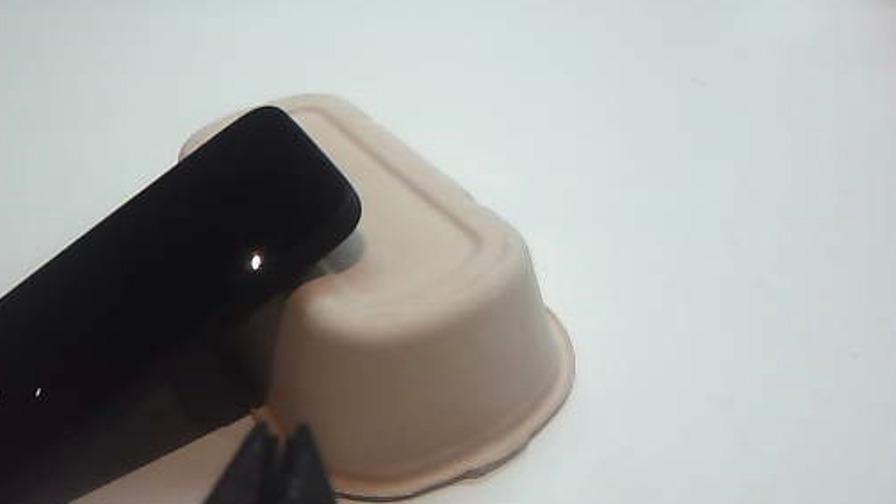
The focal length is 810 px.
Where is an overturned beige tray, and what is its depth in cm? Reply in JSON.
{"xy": [414, 323], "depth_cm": 23.9}
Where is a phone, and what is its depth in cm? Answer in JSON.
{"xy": [127, 323], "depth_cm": 25.1}
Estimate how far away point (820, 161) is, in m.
0.382
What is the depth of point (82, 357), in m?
0.248
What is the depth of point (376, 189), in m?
0.299
